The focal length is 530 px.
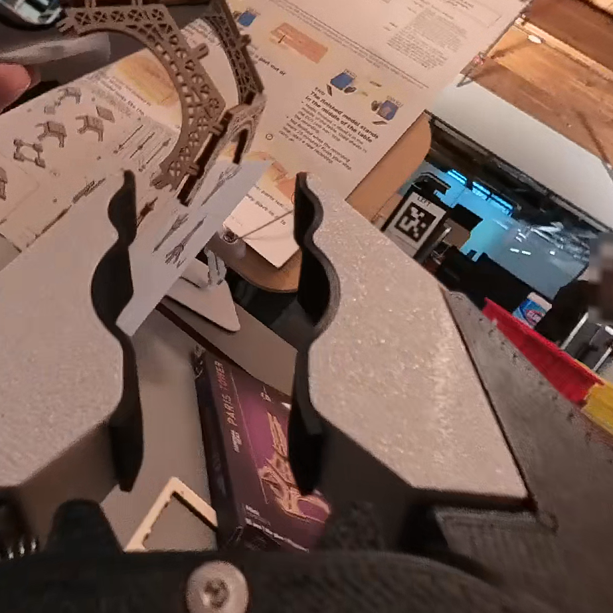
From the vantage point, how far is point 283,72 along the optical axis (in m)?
0.50

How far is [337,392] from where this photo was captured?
0.08 meters

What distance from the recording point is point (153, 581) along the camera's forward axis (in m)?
0.05

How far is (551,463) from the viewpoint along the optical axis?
0.247 feet

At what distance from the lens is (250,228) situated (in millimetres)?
444

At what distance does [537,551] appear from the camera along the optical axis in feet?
0.22
